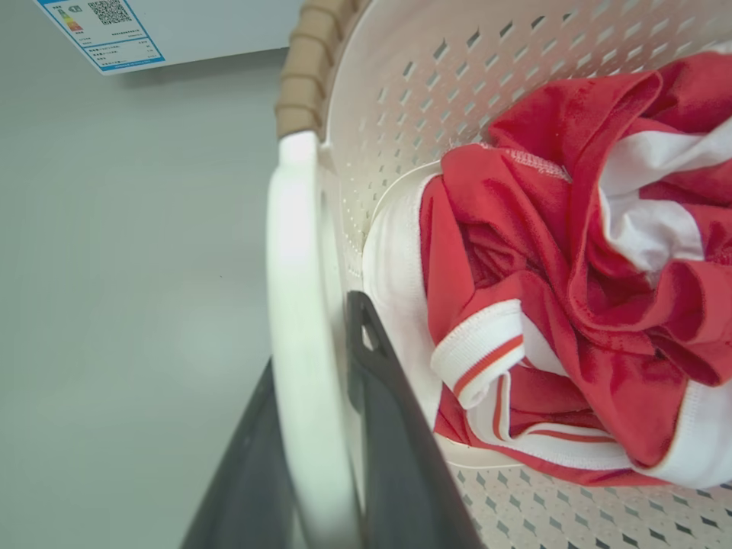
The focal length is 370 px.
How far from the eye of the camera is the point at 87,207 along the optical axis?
0.279 meters

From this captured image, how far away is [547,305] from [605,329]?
20mm

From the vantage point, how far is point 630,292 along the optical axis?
149mm

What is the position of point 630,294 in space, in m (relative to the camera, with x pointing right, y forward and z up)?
(0.101, 0.149, -0.008)

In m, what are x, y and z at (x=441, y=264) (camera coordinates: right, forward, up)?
(0.029, 0.147, 0.004)

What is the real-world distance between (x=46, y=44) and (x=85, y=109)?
0.303 feet

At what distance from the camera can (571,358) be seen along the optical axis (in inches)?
5.66

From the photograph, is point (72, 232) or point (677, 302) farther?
point (72, 232)

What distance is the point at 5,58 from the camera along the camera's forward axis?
307 mm

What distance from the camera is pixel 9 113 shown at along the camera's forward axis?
29.8 centimetres

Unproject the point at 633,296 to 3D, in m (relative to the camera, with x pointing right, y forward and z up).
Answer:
(0.101, 0.148, -0.009)

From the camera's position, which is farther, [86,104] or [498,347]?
[86,104]

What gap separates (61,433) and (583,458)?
353 millimetres

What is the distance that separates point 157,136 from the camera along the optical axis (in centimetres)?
27.4

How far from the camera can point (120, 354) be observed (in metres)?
0.267

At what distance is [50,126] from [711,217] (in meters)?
0.433

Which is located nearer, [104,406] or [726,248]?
[726,248]

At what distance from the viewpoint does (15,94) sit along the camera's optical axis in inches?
11.78

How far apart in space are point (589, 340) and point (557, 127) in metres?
0.085

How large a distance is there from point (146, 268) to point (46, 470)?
18.5 cm

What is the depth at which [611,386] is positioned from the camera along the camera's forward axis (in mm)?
145
